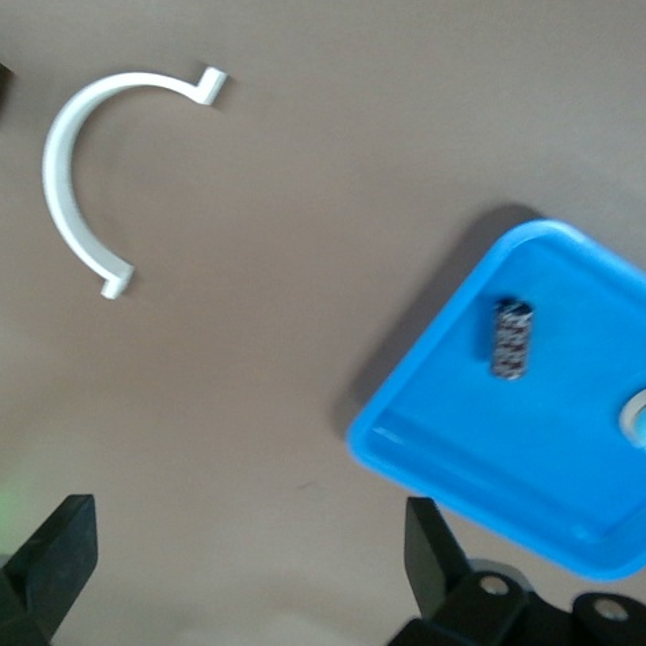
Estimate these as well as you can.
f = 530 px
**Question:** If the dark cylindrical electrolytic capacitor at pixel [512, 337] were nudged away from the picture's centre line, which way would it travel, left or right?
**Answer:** Right

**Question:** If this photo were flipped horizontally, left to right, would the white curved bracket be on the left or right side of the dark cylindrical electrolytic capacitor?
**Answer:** Right

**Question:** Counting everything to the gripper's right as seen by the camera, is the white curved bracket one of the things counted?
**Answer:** No

